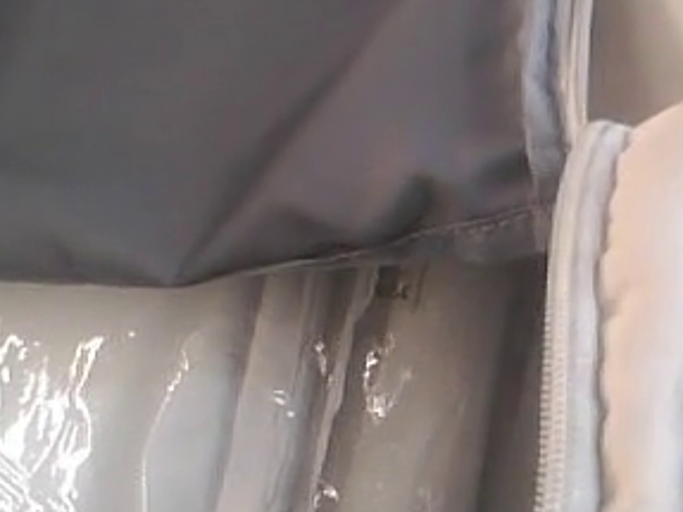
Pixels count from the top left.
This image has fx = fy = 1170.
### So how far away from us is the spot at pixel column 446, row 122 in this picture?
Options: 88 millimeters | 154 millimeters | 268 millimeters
268 millimeters

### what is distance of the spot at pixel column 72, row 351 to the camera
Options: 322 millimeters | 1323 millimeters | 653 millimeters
322 millimeters

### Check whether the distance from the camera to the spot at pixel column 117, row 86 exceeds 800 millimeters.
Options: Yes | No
No

